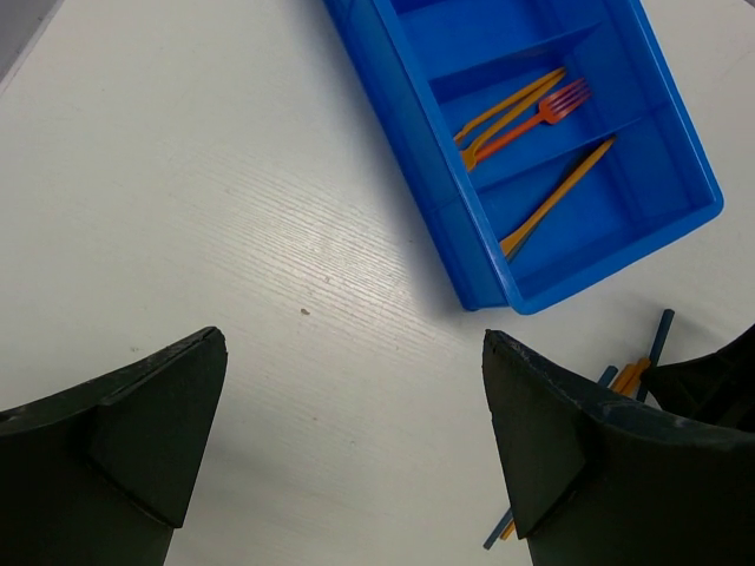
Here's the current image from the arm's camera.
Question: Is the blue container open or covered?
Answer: It is open at the top, with no lid on it.

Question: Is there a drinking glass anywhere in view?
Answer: No, there is no drinking glass in view.

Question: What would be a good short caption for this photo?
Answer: Gripper above a cutlery tray

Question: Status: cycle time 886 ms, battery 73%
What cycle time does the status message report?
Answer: 886 ms

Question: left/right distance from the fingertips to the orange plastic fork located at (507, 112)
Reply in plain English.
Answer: Around 0.123 metres right.

